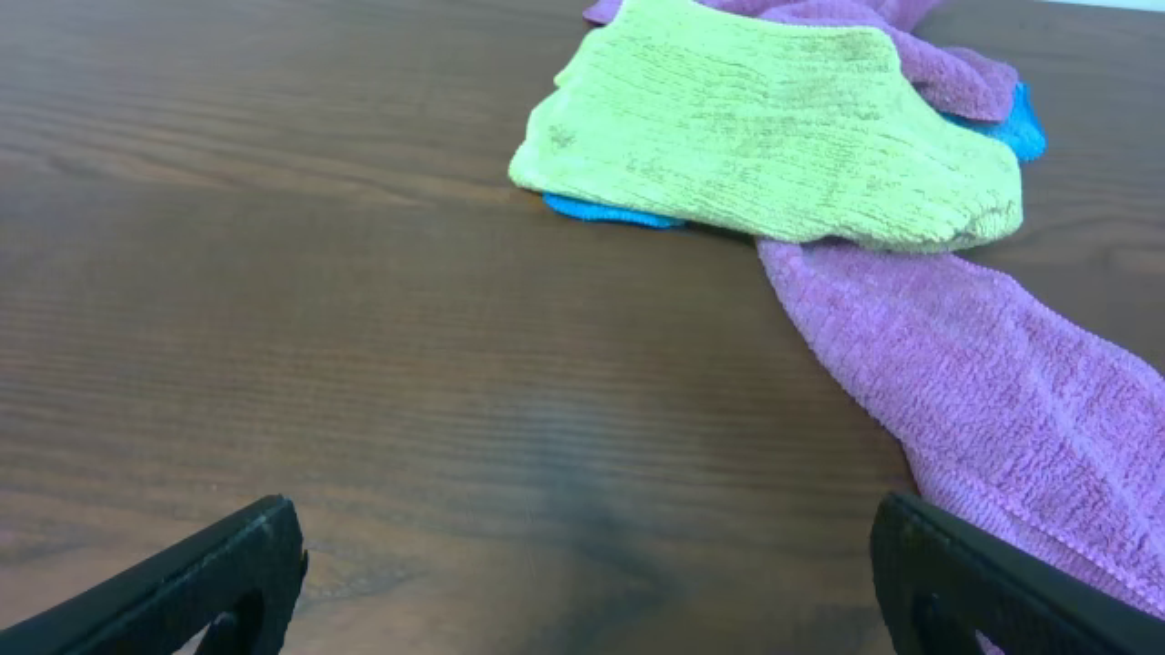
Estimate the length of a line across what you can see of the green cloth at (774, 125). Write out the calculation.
Physical size: about 25.0 cm
Edges: (554, 92), (1017, 163)
Apparent size = sqrt((1017 - 554)^2 + (163 - 92)^2) = 468 px
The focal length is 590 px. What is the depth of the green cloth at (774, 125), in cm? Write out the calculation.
Distance from the camera = focal length * physical size / apparent size = 590 * 25.0 / 468 = 31.5 cm
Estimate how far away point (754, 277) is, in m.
0.293
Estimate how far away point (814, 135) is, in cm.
27.5
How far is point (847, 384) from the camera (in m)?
0.250
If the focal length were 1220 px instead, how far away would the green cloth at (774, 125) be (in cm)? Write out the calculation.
Distance from the camera = focal length * physical size / apparent size = 1220 * 25.0 / 468 = 65.2 cm
